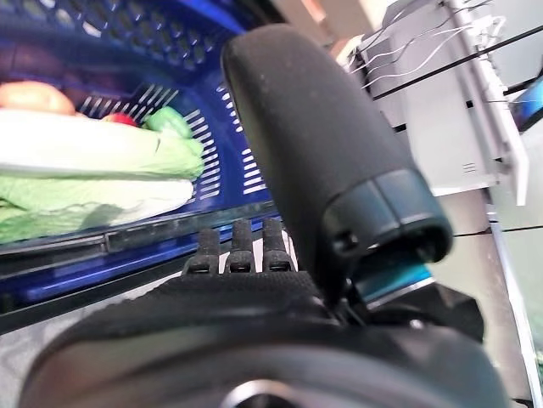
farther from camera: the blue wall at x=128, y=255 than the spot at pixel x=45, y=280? Yes.
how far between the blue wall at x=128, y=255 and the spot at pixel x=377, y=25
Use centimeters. The distance is about 41.5 cm.
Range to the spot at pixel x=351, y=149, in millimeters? 57 mm or so.
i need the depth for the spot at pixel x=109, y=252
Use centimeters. Maybe 18.1 cm.
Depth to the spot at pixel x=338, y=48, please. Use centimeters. 42.5 cm.
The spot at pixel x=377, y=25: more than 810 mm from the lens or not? No.
